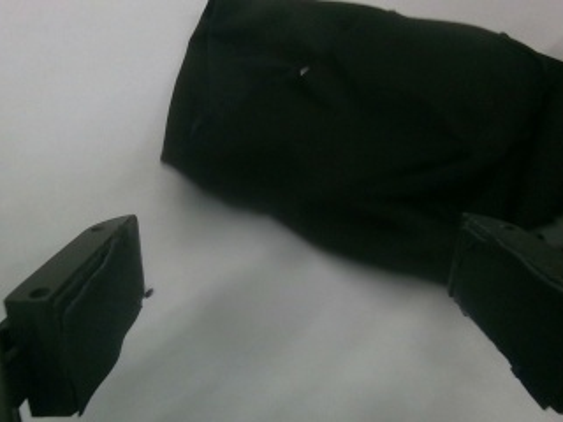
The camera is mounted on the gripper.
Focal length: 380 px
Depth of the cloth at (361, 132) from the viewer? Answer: It's roughly 6.6 inches from the lens.
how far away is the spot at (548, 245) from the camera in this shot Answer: I'd say 3.2 inches.
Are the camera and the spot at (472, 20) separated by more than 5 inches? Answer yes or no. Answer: yes
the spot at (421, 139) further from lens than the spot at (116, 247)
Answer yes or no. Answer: yes
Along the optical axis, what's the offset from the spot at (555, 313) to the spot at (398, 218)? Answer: Depth difference is 3.2 inches.
